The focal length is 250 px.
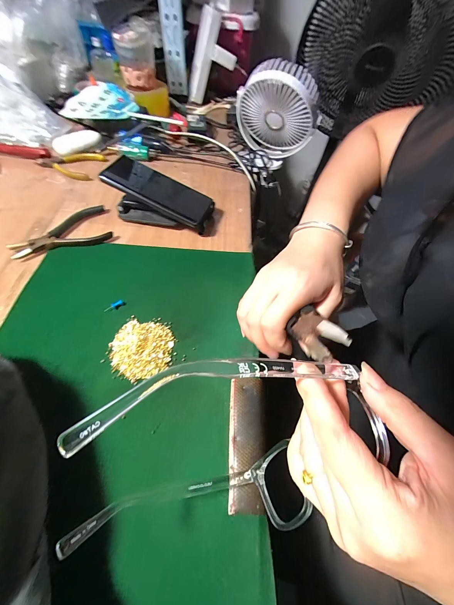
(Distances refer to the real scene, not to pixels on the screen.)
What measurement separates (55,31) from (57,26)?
0.50 inches

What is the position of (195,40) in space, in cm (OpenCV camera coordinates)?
(-8.9, -74.5, 69.8)

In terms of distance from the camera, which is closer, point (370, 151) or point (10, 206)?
point (370, 151)

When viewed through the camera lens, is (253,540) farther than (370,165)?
No

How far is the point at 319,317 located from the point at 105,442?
0.233 m

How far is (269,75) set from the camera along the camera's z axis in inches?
15.65

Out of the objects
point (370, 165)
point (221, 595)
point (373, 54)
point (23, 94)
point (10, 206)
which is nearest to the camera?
point (221, 595)

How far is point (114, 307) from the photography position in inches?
12.60

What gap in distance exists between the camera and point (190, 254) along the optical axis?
0.385 metres

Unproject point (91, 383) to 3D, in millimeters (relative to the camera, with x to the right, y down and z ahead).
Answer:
(-150, 89, 271)

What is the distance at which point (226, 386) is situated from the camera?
0.918 ft

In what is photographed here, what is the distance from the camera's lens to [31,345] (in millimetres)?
294

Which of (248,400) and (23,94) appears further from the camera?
(23,94)

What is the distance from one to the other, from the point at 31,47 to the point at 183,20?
1.228ft

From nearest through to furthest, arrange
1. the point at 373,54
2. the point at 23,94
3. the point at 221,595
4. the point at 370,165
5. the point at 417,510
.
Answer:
the point at 417,510, the point at 221,595, the point at 370,165, the point at 23,94, the point at 373,54

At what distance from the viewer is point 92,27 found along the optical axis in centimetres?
60.5

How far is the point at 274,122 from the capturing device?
1.557ft

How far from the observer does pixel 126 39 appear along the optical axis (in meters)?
0.507

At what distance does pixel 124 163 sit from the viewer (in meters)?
0.387

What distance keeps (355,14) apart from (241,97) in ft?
1.239

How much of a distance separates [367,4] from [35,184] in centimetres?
79.0

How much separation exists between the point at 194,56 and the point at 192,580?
110.7cm

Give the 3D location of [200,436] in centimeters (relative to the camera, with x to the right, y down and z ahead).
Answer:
(-2.6, 13.6, 24.9)
